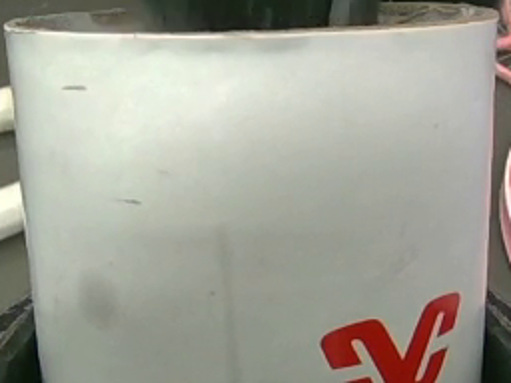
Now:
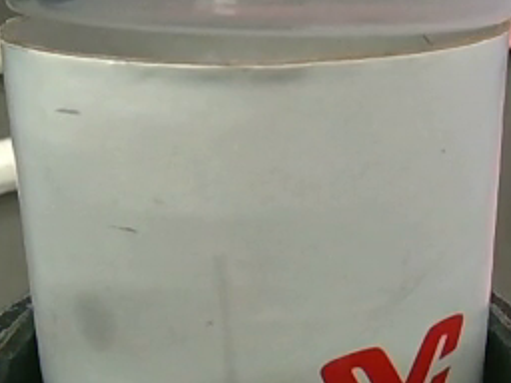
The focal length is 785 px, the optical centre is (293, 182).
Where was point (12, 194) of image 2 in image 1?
[15, 235]
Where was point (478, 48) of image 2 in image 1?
moved
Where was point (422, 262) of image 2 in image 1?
moved
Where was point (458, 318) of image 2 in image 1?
on the gripper
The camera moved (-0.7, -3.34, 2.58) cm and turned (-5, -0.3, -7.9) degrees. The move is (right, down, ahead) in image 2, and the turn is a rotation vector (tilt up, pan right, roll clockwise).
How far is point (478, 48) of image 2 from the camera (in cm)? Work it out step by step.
In image 1: it moved, so can't triangulate
Depth ≈ 8.6 cm
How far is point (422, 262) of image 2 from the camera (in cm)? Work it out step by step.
In image 1: it moved, so can't triangulate
Depth ≈ 8.7 cm
